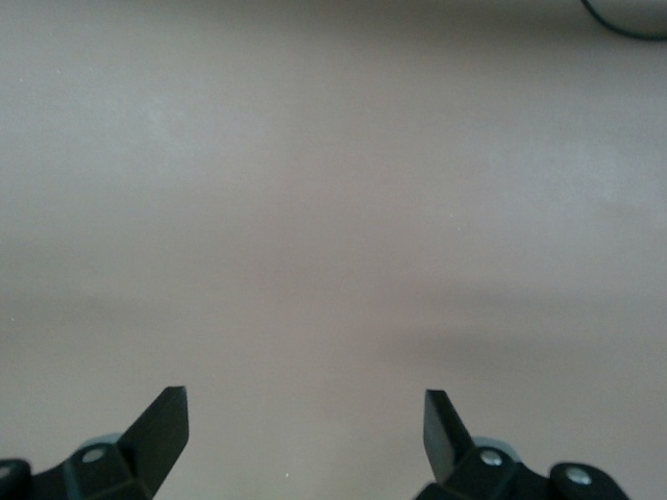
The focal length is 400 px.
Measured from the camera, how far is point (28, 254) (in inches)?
23.23

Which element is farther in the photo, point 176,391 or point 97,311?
point 97,311

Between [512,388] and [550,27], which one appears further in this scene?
[512,388]

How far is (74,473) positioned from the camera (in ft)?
0.327

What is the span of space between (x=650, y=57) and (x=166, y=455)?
0.740 metres

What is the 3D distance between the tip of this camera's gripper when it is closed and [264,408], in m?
0.512

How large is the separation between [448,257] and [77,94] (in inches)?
22.78

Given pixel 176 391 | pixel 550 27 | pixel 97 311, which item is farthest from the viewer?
pixel 97 311

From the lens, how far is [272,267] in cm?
59.8

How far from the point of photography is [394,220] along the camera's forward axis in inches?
23.27

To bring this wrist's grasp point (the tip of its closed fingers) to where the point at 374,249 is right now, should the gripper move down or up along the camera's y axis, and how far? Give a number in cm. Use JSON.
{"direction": "up", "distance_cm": 6.3}

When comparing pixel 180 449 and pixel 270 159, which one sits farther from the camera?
pixel 270 159

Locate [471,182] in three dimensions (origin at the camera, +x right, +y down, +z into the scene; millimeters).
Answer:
(197, -100, 585)

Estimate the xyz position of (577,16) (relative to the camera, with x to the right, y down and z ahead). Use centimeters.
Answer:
(33.4, -32.6, 55.3)

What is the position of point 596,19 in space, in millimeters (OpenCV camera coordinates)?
(361, -322, 554)

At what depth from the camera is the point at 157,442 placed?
0.125 meters

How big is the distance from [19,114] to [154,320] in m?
0.347

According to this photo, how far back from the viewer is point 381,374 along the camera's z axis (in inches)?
24.53

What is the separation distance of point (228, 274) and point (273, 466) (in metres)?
0.319

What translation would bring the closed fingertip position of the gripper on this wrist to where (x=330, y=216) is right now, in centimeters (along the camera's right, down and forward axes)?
(0.3, -11.1, 42.5)

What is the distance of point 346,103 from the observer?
567 millimetres

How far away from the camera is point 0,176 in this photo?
57.4cm

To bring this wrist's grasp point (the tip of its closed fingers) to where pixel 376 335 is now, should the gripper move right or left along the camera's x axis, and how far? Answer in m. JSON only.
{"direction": "right", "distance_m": 0.073}

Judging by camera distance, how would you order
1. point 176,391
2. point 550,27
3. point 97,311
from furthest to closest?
point 97,311, point 550,27, point 176,391

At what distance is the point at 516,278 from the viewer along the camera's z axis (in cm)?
60.4

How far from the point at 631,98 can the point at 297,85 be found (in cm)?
47.5

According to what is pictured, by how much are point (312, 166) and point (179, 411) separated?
0.471 metres
